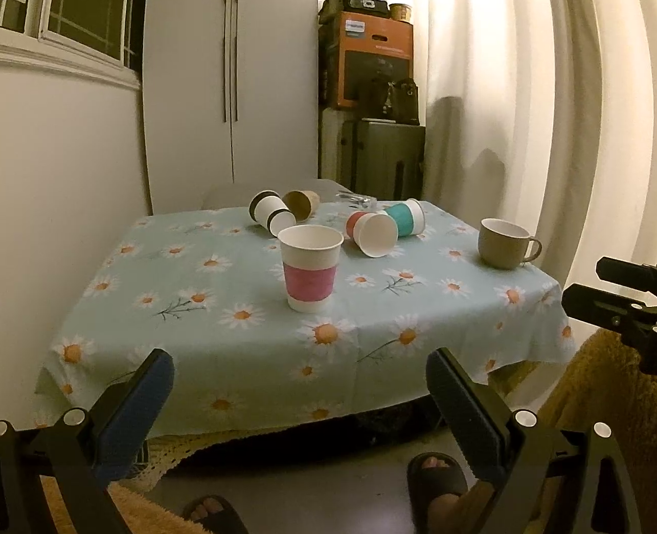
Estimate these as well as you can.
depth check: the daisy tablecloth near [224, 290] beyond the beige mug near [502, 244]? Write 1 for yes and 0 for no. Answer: 0
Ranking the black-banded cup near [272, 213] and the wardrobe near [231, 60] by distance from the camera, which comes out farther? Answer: the wardrobe
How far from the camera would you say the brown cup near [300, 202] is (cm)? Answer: ~66.3 centimeters
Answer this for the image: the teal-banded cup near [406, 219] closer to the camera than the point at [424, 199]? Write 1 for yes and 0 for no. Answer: 1
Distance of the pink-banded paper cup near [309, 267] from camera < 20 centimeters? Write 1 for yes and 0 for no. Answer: 0
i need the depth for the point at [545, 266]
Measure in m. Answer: ~0.872 meters
